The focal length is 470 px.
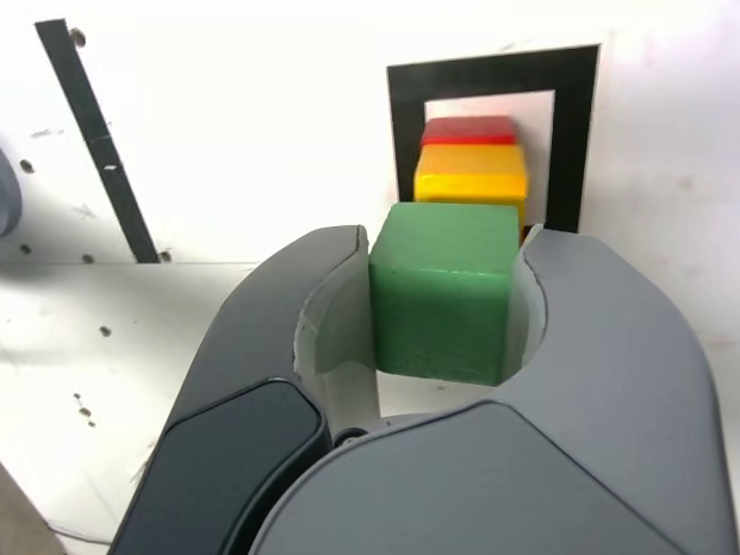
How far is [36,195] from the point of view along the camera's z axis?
310mm

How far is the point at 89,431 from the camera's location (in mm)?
446

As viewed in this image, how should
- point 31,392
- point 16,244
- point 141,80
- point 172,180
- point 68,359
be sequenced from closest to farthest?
point 141,80, point 172,180, point 16,244, point 68,359, point 31,392

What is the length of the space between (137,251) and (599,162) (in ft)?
0.958

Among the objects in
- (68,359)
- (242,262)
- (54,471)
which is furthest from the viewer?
(54,471)

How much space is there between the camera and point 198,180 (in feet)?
0.921

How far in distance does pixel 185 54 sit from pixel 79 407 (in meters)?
0.350

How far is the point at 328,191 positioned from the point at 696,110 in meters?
0.186

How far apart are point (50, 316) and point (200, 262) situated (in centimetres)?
15.9

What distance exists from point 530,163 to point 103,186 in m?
0.261

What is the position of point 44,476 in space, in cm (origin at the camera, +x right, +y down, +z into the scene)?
(-36.1, 22.1, 51.1)

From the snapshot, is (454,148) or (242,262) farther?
(242,262)

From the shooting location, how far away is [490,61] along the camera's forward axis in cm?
21.9

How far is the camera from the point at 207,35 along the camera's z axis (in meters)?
0.236

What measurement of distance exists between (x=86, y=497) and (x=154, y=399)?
8.91 inches

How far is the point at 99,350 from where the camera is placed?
38.1cm

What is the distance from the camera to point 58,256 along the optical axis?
0.335 m

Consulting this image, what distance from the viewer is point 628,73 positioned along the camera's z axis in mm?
211

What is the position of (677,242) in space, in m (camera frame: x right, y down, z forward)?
(0.164, -0.019, 0.246)

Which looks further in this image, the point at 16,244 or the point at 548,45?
the point at 16,244

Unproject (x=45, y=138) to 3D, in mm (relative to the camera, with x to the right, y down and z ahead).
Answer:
(-202, -87, 286)

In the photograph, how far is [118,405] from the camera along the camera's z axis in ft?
1.363

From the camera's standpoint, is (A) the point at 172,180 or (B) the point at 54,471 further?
(B) the point at 54,471
